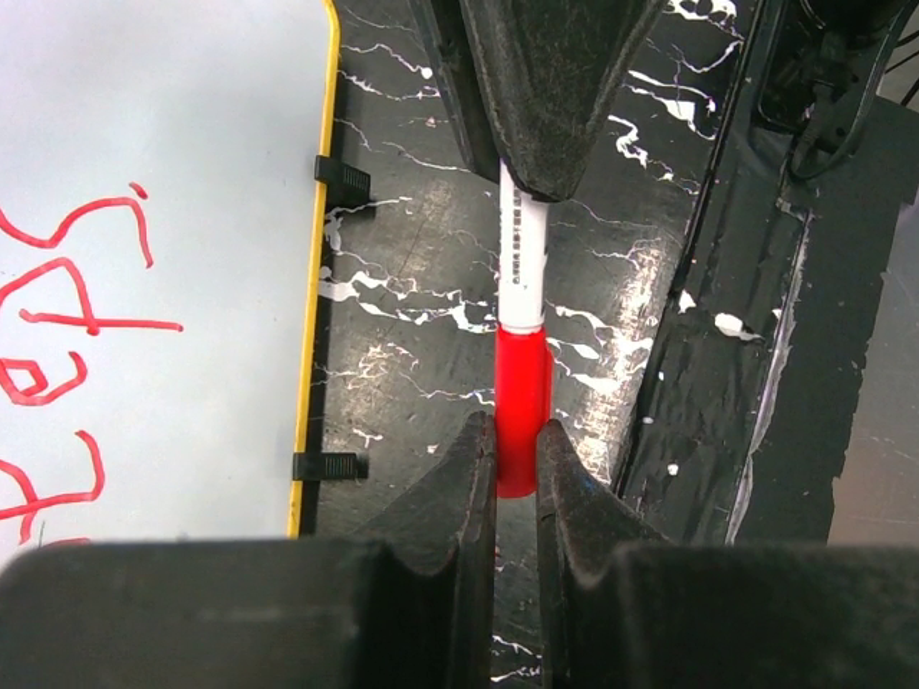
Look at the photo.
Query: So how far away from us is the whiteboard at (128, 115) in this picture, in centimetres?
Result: About 23.8 cm.
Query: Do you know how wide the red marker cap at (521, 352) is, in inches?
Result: roughly 0.5 in
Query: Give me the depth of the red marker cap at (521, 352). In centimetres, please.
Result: I'd say 13.1 cm.
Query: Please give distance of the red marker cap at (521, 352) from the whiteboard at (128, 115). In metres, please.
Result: Somewhere around 0.208 m.
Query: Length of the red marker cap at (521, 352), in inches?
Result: Roughly 1.4 in.
